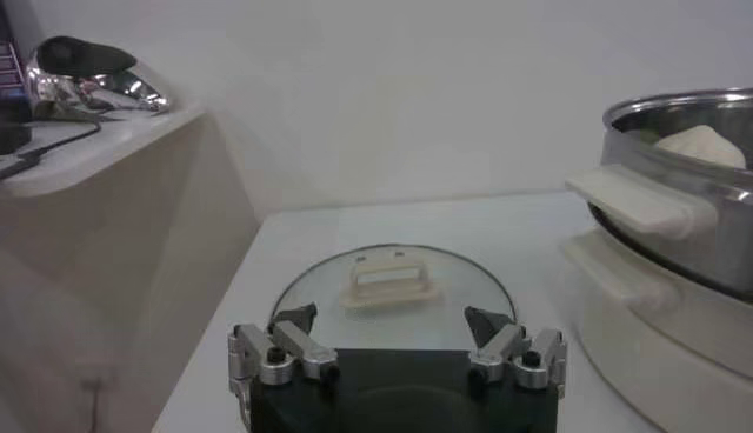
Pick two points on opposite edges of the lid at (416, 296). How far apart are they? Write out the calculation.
Physical size ≈ 28.1 cm
Edges: (283, 294), (510, 298)
Size in the image = √((510 − 283)² + (298 − 294)²) = 227 px
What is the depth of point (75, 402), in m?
0.97
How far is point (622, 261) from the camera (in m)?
0.28
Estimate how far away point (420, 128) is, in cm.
65.6
